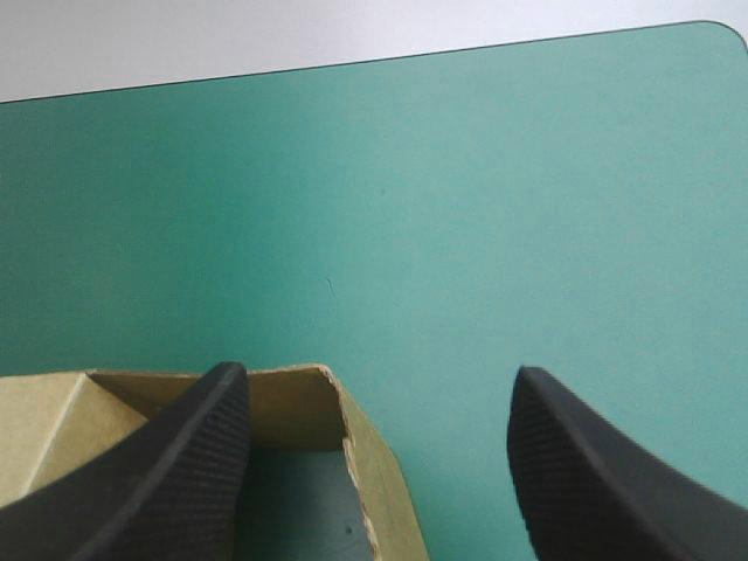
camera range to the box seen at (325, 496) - 38.3 centimetres
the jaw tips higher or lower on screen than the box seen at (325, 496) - Higher
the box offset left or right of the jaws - Left 3.3 centimetres
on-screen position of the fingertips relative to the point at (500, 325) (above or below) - Below
